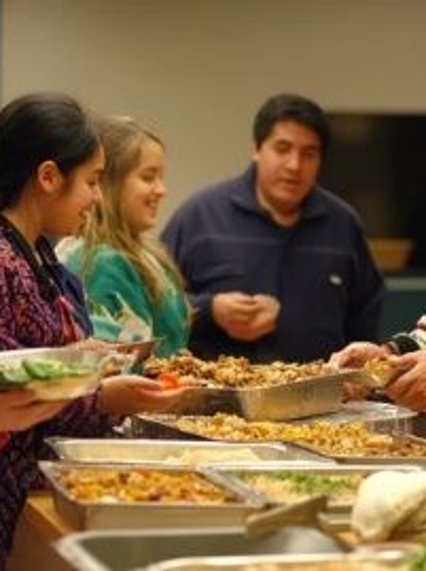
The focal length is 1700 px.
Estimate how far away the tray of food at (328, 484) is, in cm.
316.2
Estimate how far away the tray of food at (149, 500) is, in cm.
292.8
